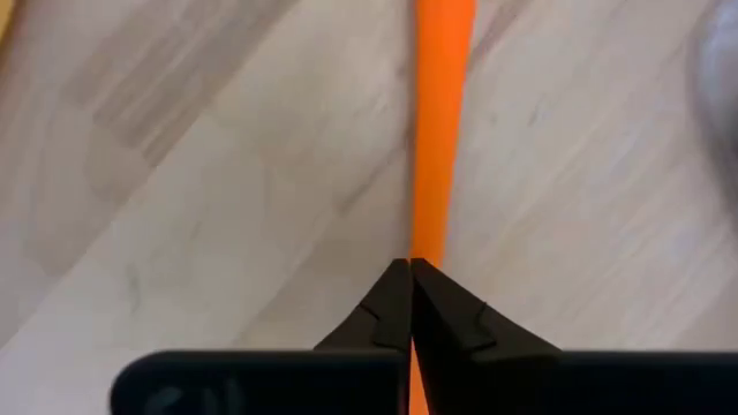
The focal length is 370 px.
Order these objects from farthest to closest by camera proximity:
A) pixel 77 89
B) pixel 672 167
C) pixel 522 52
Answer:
1. pixel 672 167
2. pixel 522 52
3. pixel 77 89

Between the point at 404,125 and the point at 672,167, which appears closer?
the point at 404,125

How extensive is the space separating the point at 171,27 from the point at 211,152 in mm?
32

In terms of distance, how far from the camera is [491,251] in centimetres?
12.6

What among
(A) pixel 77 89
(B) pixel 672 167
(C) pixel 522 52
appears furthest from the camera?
(B) pixel 672 167

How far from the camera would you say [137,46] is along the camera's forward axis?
0.297 feet

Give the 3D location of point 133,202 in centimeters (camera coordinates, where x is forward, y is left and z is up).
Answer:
(9.9, 6.3, 0.2)

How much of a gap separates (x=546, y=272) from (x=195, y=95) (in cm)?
12.6

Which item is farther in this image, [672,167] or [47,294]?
[672,167]

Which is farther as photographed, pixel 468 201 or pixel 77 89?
pixel 468 201

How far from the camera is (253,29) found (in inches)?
3.74

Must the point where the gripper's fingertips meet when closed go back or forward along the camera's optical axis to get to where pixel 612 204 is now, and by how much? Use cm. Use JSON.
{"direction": "forward", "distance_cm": 2.3}

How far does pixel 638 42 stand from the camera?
119 mm

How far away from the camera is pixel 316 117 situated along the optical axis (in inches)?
4.08

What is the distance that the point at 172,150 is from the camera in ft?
0.321

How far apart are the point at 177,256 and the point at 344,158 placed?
2.15 inches

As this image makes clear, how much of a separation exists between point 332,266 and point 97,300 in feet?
0.217

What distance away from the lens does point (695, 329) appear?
0.514 ft

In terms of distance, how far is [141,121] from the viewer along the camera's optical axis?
95 millimetres

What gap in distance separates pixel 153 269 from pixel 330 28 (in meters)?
0.082

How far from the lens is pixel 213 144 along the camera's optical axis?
0.327 feet

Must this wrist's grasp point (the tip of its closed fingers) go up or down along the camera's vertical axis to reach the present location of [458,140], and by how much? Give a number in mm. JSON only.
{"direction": "up", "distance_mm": 40}

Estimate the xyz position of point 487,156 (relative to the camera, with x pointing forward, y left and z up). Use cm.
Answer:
(11.7, -3.6, 1.7)

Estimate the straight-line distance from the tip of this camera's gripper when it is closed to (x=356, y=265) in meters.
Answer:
0.017

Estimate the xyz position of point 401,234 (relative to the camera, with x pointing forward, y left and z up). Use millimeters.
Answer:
(118, -10, -8)

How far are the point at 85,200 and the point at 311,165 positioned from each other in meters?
0.059

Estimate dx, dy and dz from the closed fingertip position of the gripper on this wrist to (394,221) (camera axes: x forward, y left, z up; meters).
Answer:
(0.007, 0.003, 0.015)
